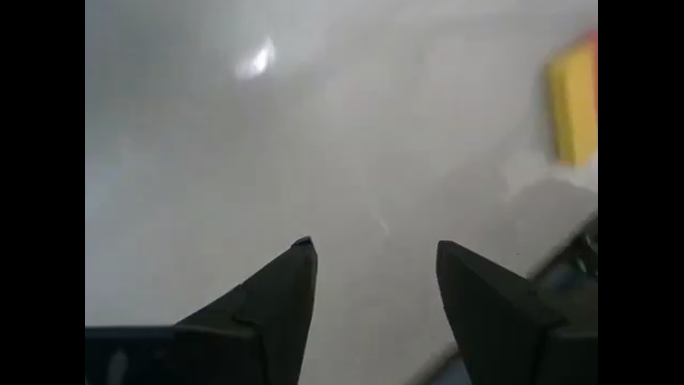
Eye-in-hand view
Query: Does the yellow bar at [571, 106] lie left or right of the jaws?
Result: right
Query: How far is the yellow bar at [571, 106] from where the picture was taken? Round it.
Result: 27 centimetres
